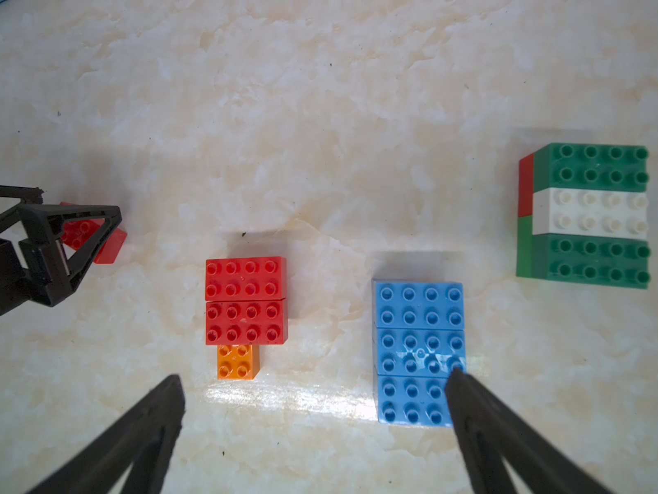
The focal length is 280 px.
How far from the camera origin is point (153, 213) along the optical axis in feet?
0.888

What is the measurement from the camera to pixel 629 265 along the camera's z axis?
0.202 m

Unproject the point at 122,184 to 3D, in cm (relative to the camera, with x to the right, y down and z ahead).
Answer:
(-21.3, -6.0, 27.5)

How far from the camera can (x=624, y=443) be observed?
23.3cm

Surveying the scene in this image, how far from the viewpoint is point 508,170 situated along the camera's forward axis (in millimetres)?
253

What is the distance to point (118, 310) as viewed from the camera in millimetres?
267

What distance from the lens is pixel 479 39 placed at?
262mm

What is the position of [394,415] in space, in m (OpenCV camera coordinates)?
(0.047, 0.114, 0.205)

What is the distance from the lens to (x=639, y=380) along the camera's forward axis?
0.773ft

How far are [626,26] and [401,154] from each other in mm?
227

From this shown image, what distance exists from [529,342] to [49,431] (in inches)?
17.78

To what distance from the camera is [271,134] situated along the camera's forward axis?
0.269m

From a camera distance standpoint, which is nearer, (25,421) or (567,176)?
(567,176)

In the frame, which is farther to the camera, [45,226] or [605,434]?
[605,434]

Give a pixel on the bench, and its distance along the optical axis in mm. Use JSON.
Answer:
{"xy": [359, 128], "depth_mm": 264}

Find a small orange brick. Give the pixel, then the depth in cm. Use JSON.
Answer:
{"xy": [238, 363], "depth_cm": 23.7}

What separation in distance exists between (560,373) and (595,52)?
0.880 feet

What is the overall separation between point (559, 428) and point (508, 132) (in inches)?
9.37
